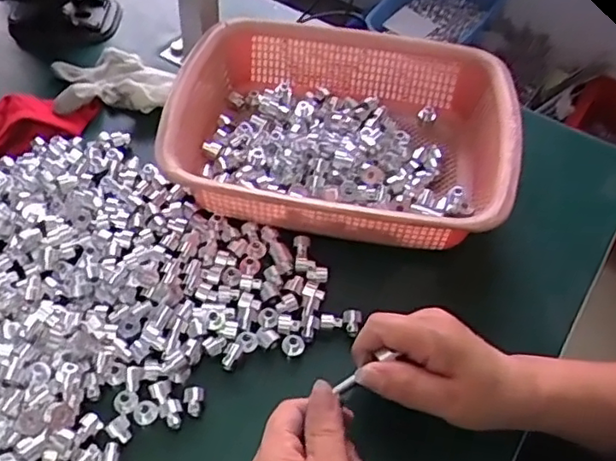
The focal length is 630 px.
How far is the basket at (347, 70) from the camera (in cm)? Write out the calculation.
Edge pixels: (161, 111), (522, 165)
Physical size: about 33.7 cm
Apparent size = sqrt((522 - 161)^2 + (165 - 111)^2) = 365 px
Distance from the camera = focal length * physical size / apparent size = 630 * 33.7 / 365 = 58.2 cm
